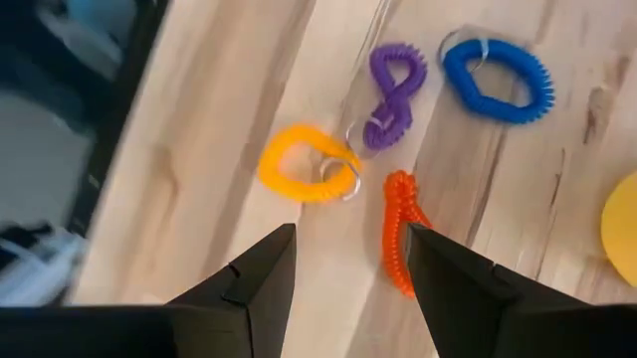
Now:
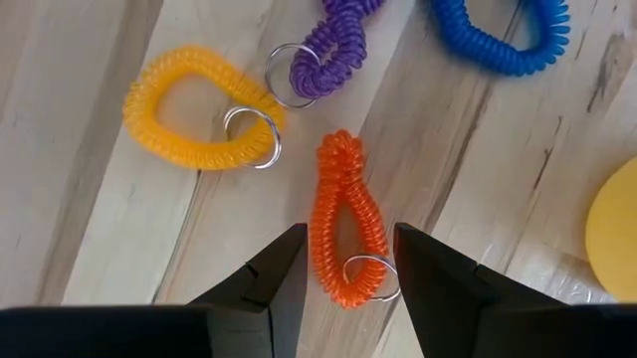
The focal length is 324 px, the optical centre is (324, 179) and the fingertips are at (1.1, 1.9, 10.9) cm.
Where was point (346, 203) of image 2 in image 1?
[407, 220]
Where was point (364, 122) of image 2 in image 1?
[415, 164]
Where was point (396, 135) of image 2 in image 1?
[439, 171]
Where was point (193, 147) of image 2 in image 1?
[299, 188]
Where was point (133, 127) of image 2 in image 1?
[263, 177]
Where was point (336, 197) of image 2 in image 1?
[399, 216]
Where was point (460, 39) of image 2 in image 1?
[476, 104]
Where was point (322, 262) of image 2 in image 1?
[391, 263]
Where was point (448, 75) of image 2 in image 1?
[472, 127]
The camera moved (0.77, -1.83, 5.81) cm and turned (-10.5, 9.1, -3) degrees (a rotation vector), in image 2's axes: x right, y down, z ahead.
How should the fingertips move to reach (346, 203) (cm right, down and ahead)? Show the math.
In image 1: (407, 220)
Lens distortion: small
Corrected for the turn = (407, 220) rotated by (10.5, -9.1, 3) degrees = (353, 163)
Shift in y = 163 - 203 = -40 px
Pixels from centre = 163 - 179 = -16 px
Depth = (focal length · move down - pixels from centre · move ahead) / shift = (324 · (-1.83) - (-16) · 5.81) / (-40) = (-592.92 - (-92.96)) / (-40) = -499.96 / (-40) = 12.5 cm
Right of the camera = (x - centre x) · depth / focal length = (346 - 324) · 12.5 / 324 = 0.8 cm
Down from the camera = (y - centre y) · depth / focal length = (203 - 179) · 12.5 / 324 = 0.9 cm
From the fingertips = (right, down, depth) - fingertips = (0.8, 0.9, 12.5) - (1.1, 1.9, 10.9) = (-0.3, -1.0, 1.6) cm
Between the fingers? no
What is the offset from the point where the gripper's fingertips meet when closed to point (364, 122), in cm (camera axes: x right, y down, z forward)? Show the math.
In image 1: (415, 164)
Lens distortion: small
Corrected for the turn = (415, 164) rotated by (10.5, -9.1, 3) degrees = (365, 108)
Shift in y = 108 - 122 = -14 px
Pixels from centre = 108 - 179 = -71 px
Depth = (focal length · move down - pixels from centre · move ahead) / shift = (324 · (-1.83) - (-71) · 5.81) / (-14) = (-592.92 - (-412.51)) / (-14) = -180.41 / (-14) = 12.9 cm
Right of the camera = (x - centre x) · depth / focal length = (364 - 324) · 12.9 / 324 = 1.6 cm
Down from the camera = (y - centre y) · depth / focal length = (122 - 179) · 12.9 / 324 = -2.3 cm
From the fingertips = (right, down, depth) - fingertips = (1.6, -2.3, 12.9) - (1.1, 1.9, 10.9) = (0.5, -4.2, 2.0) cm
Between the fingers? no
